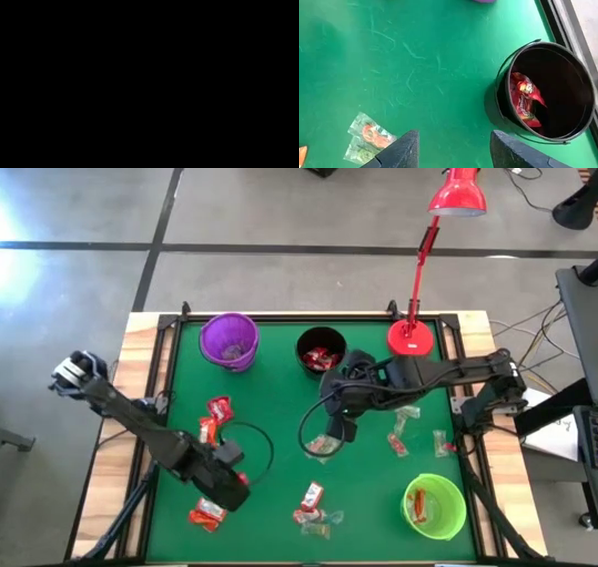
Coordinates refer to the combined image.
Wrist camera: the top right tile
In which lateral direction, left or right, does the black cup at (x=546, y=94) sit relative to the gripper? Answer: The answer is right.
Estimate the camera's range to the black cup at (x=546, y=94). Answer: Somewhere near 39.0 cm.
